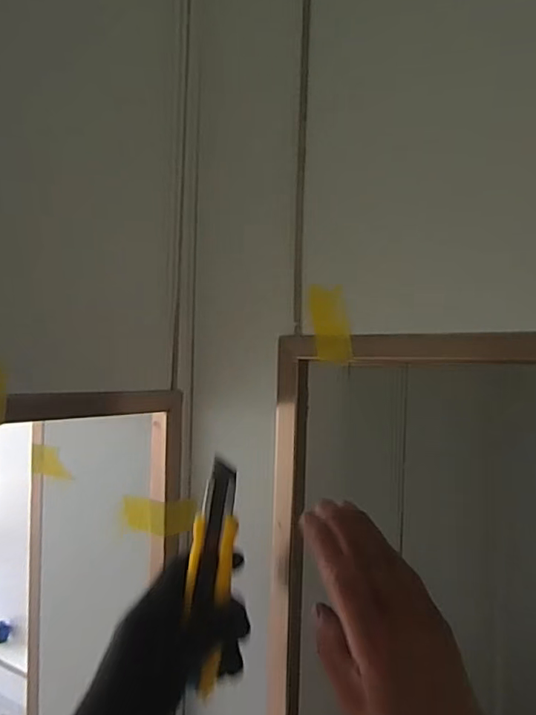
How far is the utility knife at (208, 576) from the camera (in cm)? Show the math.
Opposite edges: (223, 458), (198, 693)
Physical size parallel to the image plane: about 16.0 cm
Size in pixels = sqrt((223 - 198)^2 + (693 - 458)^2) = 236 px
Focal length: about 530 px
Distance from the camera = focal length * physical size / size in pixels = 530 * 16.0 / 236 = 35.9 cm
